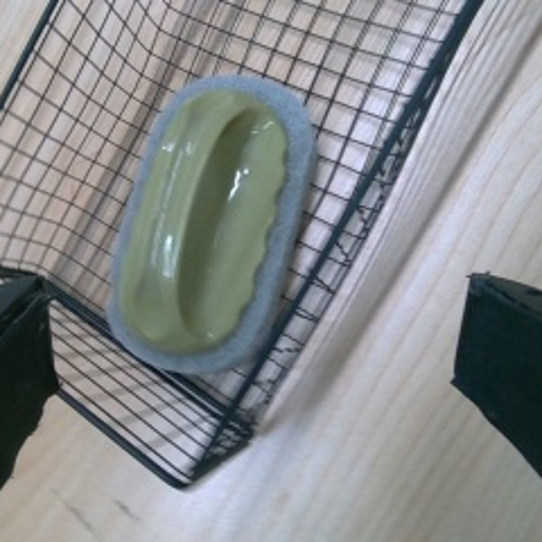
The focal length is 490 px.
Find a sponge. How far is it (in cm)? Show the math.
Location: (215, 202)
Edges: (171, 368), (251, 78)
Span in the image = √((251 − 171)² + (368 − 78)²) = 301 px
Actual span ≈ 13.4 cm
Depth = focal length × actual span ÷ span in the image = 490 × 13.4 ÷ 301 = 21.8 cm
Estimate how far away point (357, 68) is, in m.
0.223
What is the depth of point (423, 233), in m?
0.205
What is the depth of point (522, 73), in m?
0.199
